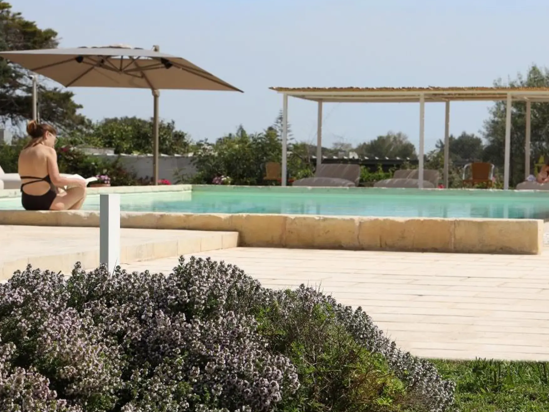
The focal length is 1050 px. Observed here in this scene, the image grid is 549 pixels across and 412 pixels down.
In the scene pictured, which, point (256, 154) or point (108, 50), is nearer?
point (108, 50)

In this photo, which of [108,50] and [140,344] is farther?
[108,50]

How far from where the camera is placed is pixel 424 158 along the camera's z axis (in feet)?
84.9

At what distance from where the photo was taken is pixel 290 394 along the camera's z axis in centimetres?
296

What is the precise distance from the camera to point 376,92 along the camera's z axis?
71.1 feet

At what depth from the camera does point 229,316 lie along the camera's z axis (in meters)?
3.10

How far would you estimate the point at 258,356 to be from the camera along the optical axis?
2989 millimetres

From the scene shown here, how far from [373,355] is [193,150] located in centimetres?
2366

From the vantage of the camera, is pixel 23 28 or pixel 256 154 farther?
pixel 23 28

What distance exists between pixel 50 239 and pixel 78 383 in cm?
634

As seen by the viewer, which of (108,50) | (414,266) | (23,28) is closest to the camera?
(414,266)

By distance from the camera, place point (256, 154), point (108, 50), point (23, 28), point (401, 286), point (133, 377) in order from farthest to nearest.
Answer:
point (23, 28) > point (256, 154) > point (108, 50) > point (401, 286) > point (133, 377)

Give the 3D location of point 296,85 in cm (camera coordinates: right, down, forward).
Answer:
(47, -249, 2191)

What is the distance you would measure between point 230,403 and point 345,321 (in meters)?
0.68

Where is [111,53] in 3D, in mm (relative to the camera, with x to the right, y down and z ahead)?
(-2591, -2421, 16929)

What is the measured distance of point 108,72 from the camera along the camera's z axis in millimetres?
18404

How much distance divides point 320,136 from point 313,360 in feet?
66.0

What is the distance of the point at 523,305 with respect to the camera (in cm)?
591

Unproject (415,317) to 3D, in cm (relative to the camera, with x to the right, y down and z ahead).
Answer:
(73, 58, 541)

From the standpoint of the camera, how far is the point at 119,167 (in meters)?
20.1

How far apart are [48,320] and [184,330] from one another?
399mm

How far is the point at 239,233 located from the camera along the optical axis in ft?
32.7

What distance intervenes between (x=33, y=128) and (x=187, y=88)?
25.4 feet
